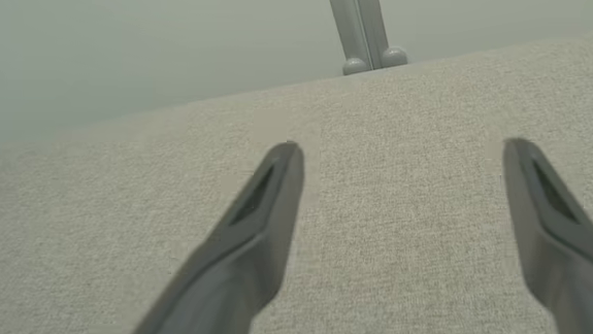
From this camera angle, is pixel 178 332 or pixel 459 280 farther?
pixel 459 280

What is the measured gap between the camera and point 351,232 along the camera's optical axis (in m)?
0.283

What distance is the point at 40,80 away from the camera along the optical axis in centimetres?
88.7

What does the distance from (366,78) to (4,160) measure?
343 mm

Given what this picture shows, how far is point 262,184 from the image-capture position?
0.318 ft

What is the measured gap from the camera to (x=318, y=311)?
250 millimetres

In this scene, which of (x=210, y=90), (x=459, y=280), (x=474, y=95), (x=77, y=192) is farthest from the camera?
(x=210, y=90)

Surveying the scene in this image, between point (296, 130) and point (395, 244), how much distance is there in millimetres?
154

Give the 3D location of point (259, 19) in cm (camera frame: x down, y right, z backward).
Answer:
(-22.7, -5.6, -78.0)

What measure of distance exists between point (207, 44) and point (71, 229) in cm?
50.1

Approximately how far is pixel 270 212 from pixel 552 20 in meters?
0.782

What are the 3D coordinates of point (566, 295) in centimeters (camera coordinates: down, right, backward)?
(2.0, 4.0, -7.2)

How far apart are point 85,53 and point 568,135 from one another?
0.763 m

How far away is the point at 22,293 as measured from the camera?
33.1cm

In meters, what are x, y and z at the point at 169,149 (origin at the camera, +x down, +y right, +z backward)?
(-0.014, -0.099, -0.428)

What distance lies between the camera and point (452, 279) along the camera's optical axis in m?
0.239

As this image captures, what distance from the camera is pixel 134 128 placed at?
495 mm

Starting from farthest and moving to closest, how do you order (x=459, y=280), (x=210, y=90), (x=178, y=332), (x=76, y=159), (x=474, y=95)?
1. (x=210, y=90)
2. (x=76, y=159)
3. (x=474, y=95)
4. (x=459, y=280)
5. (x=178, y=332)

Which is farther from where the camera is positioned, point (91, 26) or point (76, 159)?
point (91, 26)

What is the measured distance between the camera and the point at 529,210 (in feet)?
0.275

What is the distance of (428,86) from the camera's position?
404 millimetres

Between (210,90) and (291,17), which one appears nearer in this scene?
(291,17)

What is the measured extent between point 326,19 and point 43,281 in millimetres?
558
